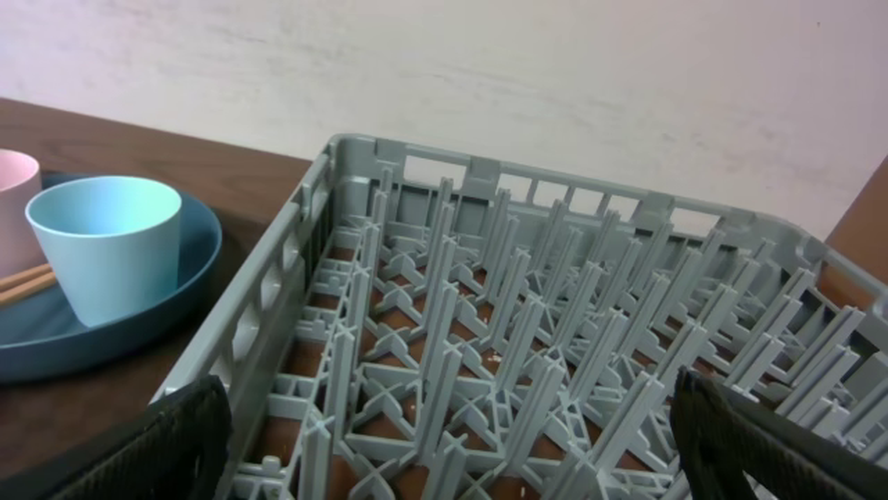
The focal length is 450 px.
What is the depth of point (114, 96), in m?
0.571
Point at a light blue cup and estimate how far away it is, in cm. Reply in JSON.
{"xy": [103, 220], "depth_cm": 29.0}
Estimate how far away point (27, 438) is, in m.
0.231
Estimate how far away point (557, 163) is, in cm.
58.9
